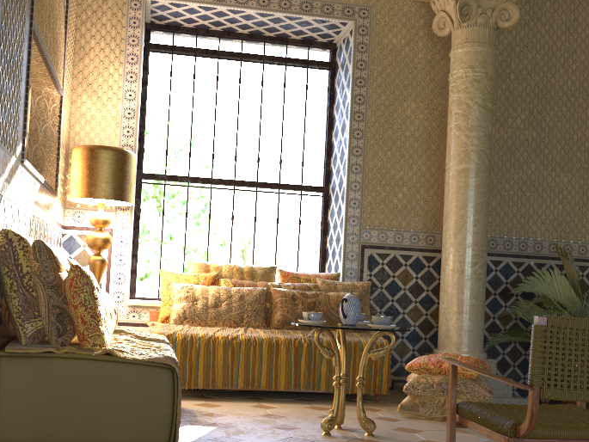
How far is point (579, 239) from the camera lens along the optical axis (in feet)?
36.0

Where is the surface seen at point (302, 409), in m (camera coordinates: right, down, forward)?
(0.08, 2.02, 8.05)

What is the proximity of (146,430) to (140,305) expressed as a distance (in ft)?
15.4

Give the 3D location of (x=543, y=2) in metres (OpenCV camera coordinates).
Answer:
(3.54, -3.10, 11.15)

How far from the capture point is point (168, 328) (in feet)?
28.4

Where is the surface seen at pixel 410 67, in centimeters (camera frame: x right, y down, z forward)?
(159, -210, 1067)

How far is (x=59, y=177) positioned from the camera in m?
8.88

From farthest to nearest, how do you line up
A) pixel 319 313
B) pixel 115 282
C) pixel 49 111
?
pixel 115 282, pixel 49 111, pixel 319 313

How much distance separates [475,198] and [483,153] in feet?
1.92

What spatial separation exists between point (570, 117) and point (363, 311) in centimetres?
426

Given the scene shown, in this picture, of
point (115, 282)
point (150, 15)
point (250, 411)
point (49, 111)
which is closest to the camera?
point (250, 411)

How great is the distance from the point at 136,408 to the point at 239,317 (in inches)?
159

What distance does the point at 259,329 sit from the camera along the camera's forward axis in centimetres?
904

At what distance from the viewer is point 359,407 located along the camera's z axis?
6.79 m

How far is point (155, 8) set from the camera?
34.1 feet

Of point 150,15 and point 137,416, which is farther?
point 150,15

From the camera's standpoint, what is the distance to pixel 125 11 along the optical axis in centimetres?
996

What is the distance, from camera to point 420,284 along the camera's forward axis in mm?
10447

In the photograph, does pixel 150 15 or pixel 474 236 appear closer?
pixel 474 236

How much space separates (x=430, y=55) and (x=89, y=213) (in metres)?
5.11

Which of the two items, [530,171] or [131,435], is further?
[530,171]

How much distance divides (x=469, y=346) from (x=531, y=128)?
3417 mm

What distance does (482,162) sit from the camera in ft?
32.1
